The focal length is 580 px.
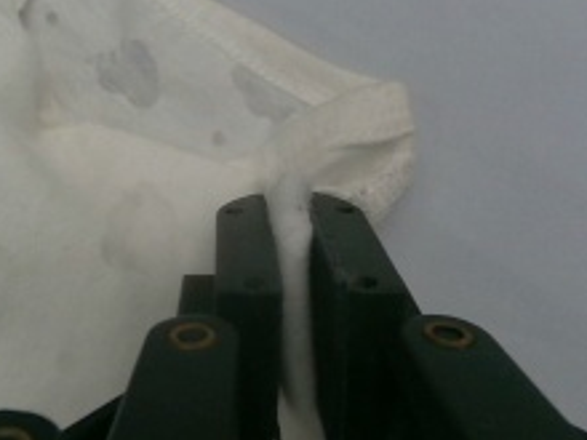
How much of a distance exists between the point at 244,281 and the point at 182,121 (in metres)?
0.053

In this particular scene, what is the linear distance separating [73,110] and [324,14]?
59 millimetres

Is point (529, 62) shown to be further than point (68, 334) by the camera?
Yes

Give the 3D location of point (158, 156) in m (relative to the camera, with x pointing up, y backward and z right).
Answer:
(0.011, -0.100, -0.024)

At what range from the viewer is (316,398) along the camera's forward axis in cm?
8.5

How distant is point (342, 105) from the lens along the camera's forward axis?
0.101m

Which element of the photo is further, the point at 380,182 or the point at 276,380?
the point at 380,182

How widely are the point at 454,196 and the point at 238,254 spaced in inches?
2.00

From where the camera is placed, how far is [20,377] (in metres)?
0.083

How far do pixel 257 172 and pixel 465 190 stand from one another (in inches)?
1.66

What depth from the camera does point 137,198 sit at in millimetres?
94

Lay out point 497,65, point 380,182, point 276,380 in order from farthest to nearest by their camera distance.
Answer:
point 497,65 → point 380,182 → point 276,380

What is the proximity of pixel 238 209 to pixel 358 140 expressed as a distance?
2.4 centimetres

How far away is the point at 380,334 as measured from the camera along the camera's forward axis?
7.6 centimetres

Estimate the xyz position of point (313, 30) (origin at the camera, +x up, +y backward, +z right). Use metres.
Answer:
(0.042, -0.129, 0.004)

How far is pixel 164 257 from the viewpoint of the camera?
0.300 feet

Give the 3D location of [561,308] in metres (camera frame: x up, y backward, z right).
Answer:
(-0.015, -0.107, 0.047)

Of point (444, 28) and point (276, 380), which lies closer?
point (276, 380)

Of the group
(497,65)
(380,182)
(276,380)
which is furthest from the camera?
(497,65)

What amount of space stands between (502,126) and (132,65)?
3.11 inches

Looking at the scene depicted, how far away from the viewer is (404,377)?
70mm

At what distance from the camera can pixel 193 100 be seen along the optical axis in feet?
0.401

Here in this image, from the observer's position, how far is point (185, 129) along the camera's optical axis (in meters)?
0.117
